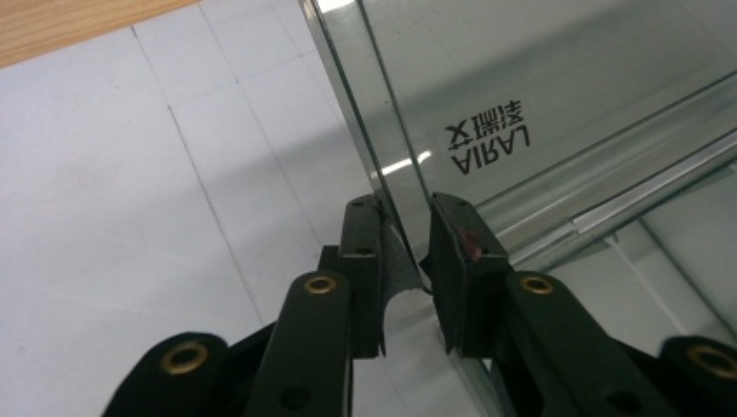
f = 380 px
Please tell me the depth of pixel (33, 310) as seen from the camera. That's 129 mm.
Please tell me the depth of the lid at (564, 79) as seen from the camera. That's 164 mm.
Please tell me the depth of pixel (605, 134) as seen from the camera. That's 152 mm.
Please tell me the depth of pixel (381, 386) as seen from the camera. That's 126 mm.
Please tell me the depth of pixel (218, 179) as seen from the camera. That's 148 mm.
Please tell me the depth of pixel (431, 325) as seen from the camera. That's 133 mm.
